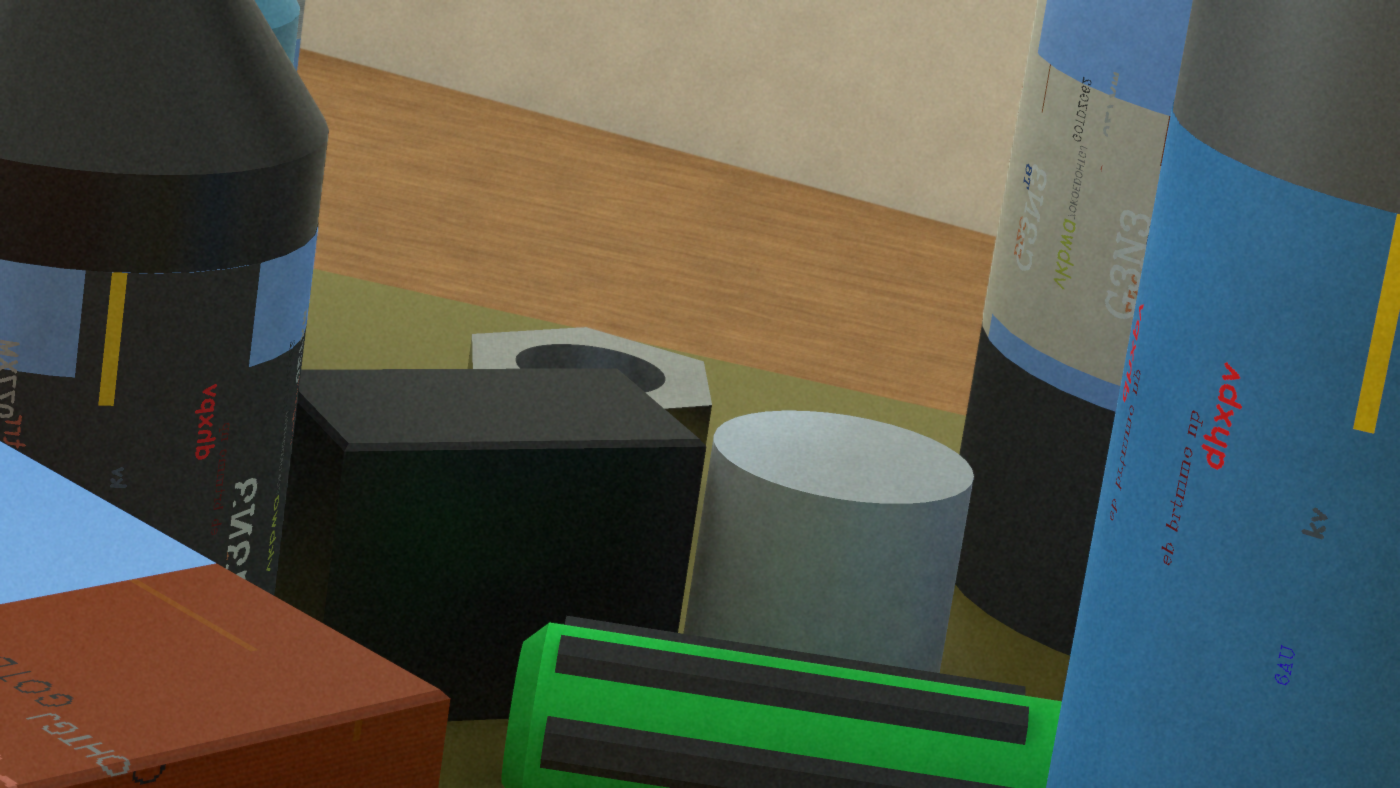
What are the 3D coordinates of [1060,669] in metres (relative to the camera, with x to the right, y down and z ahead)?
(0.055, 0.042, 0.625)

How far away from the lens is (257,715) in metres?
0.378

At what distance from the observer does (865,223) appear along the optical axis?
415.2 centimetres

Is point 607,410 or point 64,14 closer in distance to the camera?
point 64,14

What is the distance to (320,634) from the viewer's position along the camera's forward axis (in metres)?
0.399

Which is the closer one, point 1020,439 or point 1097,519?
point 1097,519

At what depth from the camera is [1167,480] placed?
457 mm

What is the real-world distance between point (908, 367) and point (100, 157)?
3.229m

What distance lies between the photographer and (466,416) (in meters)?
0.568

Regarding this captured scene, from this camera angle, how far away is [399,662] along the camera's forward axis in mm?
565

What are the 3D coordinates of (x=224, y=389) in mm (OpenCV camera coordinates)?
(-59, -1, 512)

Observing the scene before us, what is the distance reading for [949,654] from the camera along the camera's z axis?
2.048ft

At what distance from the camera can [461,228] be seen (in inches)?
154.63

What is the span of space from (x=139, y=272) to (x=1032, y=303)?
177 millimetres

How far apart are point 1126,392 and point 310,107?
0.117 m

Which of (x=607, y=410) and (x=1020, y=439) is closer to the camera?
(x=607, y=410)

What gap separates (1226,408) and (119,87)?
142 millimetres
